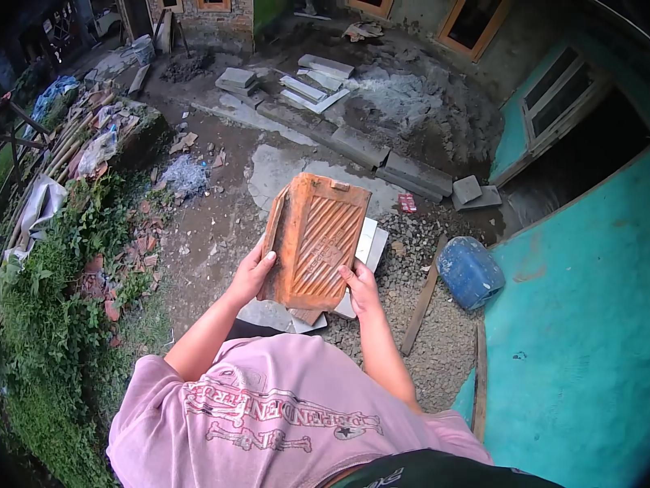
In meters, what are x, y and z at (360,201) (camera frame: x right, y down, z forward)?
(0.076, -0.091, 0.538)

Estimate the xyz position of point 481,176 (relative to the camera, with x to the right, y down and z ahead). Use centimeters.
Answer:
(149.3, -64.8, 200.4)

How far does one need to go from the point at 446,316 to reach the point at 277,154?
171.4cm

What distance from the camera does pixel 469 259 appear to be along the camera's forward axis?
1.286 m

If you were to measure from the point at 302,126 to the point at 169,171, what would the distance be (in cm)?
118.6

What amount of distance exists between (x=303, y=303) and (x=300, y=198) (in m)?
0.228

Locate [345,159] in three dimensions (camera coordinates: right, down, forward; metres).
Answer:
(0.165, -0.683, 1.937)

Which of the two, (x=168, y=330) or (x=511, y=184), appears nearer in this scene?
(x=168, y=330)

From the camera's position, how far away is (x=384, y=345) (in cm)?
50.7

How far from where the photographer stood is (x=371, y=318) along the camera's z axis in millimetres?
528

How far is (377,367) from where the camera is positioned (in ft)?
1.617

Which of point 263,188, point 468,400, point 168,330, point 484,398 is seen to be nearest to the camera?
point 484,398

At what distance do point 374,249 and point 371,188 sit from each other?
0.624 m

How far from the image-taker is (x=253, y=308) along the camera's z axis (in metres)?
1.526

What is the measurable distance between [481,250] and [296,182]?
1.350 m

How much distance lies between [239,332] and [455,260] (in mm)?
1260

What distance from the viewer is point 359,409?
0.848 ft

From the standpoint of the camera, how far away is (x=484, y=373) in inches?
39.09

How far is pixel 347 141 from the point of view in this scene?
6.071ft

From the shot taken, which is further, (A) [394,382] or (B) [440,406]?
(B) [440,406]

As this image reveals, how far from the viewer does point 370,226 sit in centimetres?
154.0

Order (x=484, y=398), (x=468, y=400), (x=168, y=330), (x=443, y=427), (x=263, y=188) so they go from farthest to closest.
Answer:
(x=263, y=188) > (x=168, y=330) > (x=468, y=400) > (x=484, y=398) > (x=443, y=427)
